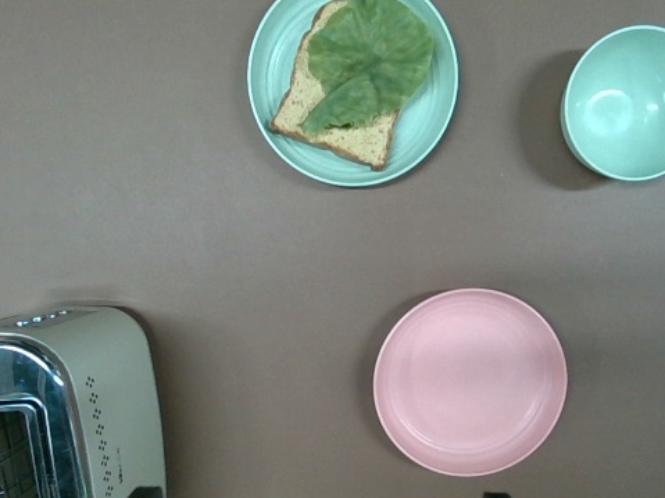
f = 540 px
1. I'd like to know the width of the pink plate at column 471, row 378. Round it.
8 in
2. What's the z-distance of the blue plate at column 428, row 111 from the camera? Round it.
20 in
3. Give me the range from the camera to the pink plate at column 471, row 378. Round it.
22 in
4. Give me the direct distance from the pink plate at column 471, row 378 to the blue plate at column 428, row 111. Round it.
11 in
